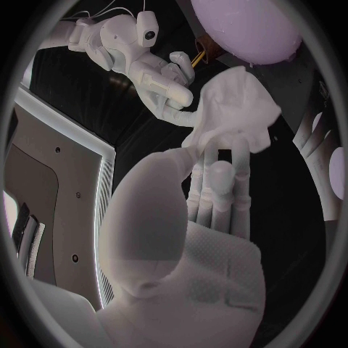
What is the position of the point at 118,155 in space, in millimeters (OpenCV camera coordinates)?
(-840, -231, 1304)

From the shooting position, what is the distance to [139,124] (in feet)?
3.68

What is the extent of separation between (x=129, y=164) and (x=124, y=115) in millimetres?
522

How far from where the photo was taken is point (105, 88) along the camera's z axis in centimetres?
75.6

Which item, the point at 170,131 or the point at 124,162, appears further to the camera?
the point at 124,162

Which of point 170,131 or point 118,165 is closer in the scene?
point 170,131

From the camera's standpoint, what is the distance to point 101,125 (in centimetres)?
108.0

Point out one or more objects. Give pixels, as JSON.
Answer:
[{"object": "sheet mask", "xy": [235, 108]}]

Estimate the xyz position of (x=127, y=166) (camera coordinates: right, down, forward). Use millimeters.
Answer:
(-564, -81, 1074)

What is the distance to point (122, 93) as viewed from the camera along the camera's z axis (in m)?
0.85

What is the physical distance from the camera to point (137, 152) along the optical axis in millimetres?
1007

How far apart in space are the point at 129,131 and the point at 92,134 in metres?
0.62

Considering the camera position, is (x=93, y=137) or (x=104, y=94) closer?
(x=104, y=94)

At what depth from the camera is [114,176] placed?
4.104ft

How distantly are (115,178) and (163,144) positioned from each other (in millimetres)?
863

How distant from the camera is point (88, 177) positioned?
0.99m

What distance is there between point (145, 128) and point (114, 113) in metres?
0.48

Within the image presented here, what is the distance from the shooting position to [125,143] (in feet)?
4.06
